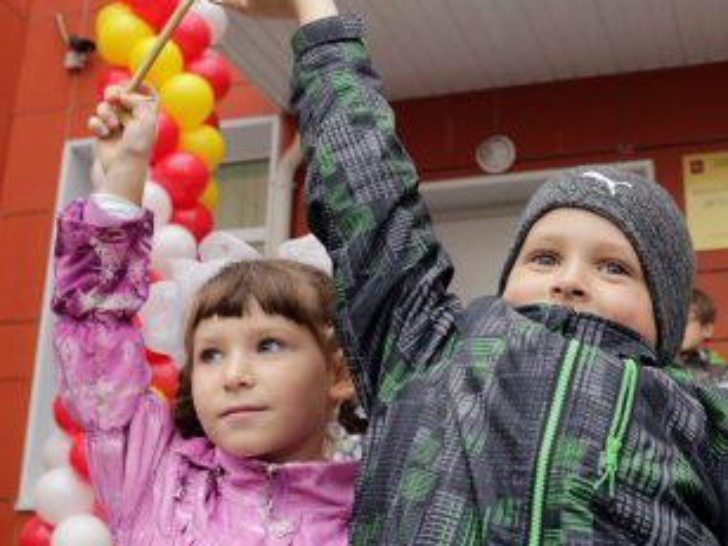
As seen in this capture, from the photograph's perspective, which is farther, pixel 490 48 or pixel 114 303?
pixel 490 48

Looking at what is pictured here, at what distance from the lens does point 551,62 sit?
4416 millimetres

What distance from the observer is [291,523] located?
3.67 feet

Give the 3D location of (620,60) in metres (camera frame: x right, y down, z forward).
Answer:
(1.07, -0.89, 4.36)

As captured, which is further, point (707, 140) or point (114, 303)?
point (707, 140)

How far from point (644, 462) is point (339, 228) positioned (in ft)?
1.15

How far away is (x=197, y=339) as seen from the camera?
1.21m

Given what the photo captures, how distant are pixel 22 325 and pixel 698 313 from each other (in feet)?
10.3

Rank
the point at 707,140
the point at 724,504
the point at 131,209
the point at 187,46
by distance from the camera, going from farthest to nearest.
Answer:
the point at 707,140 > the point at 187,46 > the point at 131,209 > the point at 724,504

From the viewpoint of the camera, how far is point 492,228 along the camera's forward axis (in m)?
4.69

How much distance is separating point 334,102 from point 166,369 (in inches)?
87.7

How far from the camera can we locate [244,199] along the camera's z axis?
5.07 meters

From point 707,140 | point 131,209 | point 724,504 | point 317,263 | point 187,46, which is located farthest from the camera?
point 707,140

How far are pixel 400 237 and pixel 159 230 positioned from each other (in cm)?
236

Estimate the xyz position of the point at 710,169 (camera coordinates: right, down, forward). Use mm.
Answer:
(1401, -421, 4208)

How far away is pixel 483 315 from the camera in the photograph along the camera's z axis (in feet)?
3.11

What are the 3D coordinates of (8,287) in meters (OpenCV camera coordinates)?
(-1.66, 0.07, 5.04)

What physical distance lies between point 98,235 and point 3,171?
4.38 meters

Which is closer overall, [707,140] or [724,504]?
[724,504]

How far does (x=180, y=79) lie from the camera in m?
3.42

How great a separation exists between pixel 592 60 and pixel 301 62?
3517mm

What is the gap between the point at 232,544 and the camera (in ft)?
3.61

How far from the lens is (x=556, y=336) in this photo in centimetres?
90
